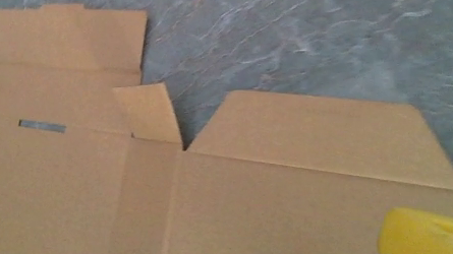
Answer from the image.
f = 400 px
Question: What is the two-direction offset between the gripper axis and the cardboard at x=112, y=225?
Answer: left 3.9 centimeters / down 11.2 centimeters

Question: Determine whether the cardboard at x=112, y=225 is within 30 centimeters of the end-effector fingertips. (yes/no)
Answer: yes

